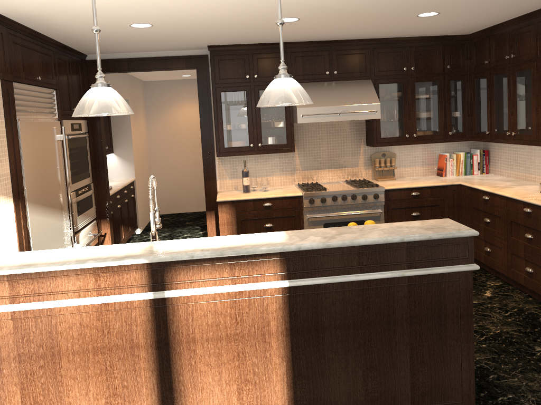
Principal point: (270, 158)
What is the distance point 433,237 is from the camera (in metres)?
2.43

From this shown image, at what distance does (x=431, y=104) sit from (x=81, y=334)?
4.52m

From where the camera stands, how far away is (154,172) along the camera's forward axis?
904 centimetres

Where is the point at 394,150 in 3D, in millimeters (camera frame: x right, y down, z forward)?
(1547, -99, 5800)

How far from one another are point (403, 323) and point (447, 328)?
25 cm

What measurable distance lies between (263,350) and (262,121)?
3.24m

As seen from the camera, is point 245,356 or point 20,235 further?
point 20,235

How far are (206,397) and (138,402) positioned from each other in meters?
0.35

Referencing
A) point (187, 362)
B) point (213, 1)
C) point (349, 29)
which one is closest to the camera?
point (187, 362)

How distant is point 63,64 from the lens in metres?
4.62

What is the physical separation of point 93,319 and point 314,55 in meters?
3.85

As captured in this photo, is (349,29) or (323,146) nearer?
(349,29)

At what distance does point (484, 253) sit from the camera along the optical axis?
16.1ft

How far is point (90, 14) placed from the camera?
11.4ft

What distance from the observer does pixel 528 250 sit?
415cm

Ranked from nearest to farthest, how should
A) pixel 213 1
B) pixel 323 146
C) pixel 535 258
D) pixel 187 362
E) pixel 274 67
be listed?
pixel 187 362 → pixel 213 1 → pixel 535 258 → pixel 274 67 → pixel 323 146

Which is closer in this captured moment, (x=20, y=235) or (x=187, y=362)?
(x=187, y=362)

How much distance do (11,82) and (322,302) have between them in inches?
109

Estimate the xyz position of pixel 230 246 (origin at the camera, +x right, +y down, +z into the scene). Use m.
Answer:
(-0.21, 0.45, 2.42)

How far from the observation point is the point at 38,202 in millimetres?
3807

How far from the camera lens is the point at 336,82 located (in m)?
5.36

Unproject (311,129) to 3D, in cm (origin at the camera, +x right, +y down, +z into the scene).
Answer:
(51, -35, 569)

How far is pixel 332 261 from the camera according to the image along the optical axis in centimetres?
242
